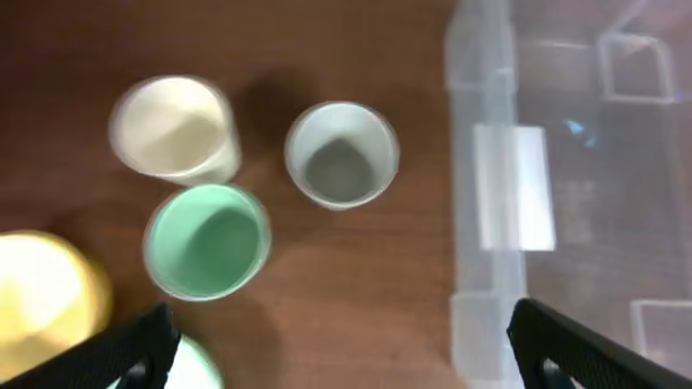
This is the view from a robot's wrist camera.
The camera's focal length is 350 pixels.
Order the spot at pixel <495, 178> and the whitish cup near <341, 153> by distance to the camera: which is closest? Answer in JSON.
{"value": "spot at pixel <495, 178>"}

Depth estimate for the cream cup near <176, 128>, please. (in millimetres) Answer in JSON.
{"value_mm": 303}

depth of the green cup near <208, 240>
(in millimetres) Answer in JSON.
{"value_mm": 309}

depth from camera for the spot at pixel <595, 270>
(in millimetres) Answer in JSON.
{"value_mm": 332}

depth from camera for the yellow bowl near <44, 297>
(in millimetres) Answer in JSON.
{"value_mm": 298}

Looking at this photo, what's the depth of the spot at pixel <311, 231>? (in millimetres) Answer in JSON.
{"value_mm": 325}

